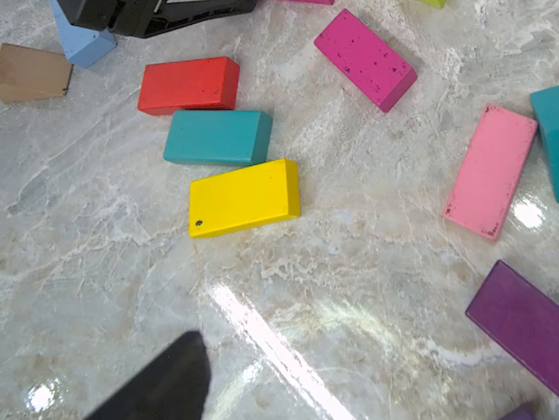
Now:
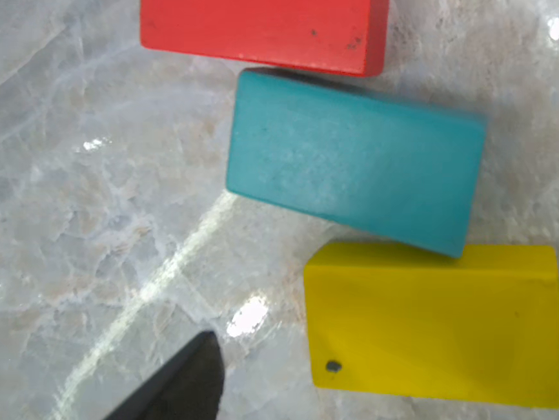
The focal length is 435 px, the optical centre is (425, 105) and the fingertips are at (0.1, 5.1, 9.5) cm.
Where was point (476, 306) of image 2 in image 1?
[255, 179]
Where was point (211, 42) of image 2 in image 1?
[165, 101]
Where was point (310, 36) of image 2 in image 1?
[201, 92]
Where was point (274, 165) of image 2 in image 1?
[183, 142]
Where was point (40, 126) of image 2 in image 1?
[80, 165]
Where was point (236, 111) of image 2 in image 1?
[171, 125]
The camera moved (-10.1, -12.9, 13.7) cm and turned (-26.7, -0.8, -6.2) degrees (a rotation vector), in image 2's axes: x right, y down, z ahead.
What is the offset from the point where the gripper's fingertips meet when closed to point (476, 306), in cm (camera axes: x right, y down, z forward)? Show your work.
In image 1: (255, 179)
Lens distortion: small
Without the rotation = (255, 179) rotated by (26.7, 0.8, 6.2) degrees = (259, -48)
Parallax in y = -48 - 306 = -354 px
Pixels from centre = -48 - 105 = -153 px
Depth = (focal length × move down - pixels from centre × move ahead) / parallax = (435 × (-12.9) - (-153) × 13.7) / (-354) = (-5611.5 - (-2096.1)) / (-354) = -3515.4 / (-354) = 9.9 cm
Right of the camera ≈ 1.2 cm
Down from the camera ≈ 4.3 cm
From the fingertips = (right, down, depth) - fingertips = (1.2, 4.3, 9.9) - (0.1, 5.1, 9.5) = (1.1, -0.8, 0.4) cm
Between the fingers? maybe
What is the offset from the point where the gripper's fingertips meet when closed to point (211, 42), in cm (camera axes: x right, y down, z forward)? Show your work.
In image 1: (165, 101)
Lens distortion: small
Without the rotation = (165, 101) rotated by (26.7, 0.8, 6.2) degrees = (151, -151)
Parallax in y = -151 - 42 = -193 px
Pixels from centre = -151 - 105 = -256 px
Depth = (focal length × move down - pixels from centre × move ahead) / parallax = (435 × (-12.9) - (-256) × 13.7) / (-193) = (-5611.5 - (-3507.2)) / (-193) = -2104.3 / (-193) = 10.9 cm
Right of the camera = (x - centre x) × depth / focal length = (211 - 425) × 10.9 / 435 = -5.4 cm
Down from the camera = (y - centre y) × depth / focal length = (42 - 105) × 10.9 / 435 = -1.6 cm
From the fingertips = (right, down, depth) - fingertips = (-5.4, -1.6, 10.9) - (0.1, 5.1, 9.5) = (-5.5, -6.7, 1.4) cm
Between the fingers? no
